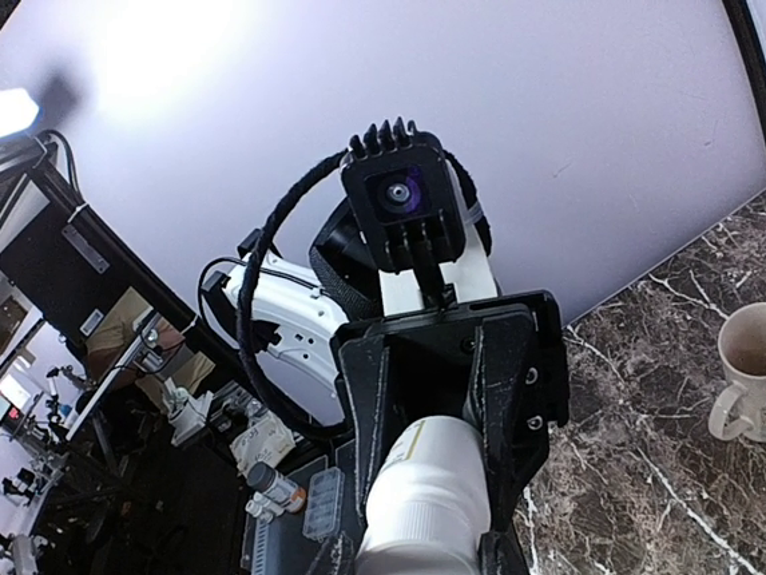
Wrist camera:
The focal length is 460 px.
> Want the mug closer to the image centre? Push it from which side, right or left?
right
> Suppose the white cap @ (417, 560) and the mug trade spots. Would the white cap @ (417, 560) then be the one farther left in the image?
no
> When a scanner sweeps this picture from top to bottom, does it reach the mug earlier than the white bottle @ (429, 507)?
yes
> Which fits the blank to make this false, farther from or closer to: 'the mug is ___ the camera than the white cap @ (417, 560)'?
closer to
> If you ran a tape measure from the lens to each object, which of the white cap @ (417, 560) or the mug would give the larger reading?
the mug
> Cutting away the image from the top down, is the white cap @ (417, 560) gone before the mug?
no
